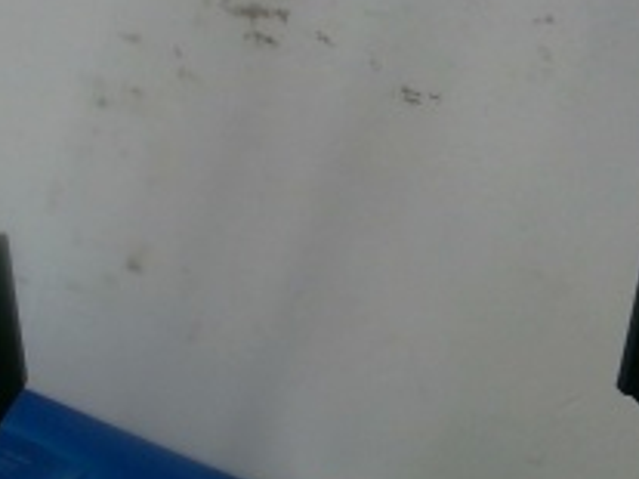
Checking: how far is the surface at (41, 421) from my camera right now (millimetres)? about 297 mm
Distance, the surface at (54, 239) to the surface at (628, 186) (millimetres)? about 251 mm
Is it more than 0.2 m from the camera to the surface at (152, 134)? yes
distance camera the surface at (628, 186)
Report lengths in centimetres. about 28.2 cm
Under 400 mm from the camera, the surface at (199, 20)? yes
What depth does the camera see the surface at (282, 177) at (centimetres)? about 29.3 cm
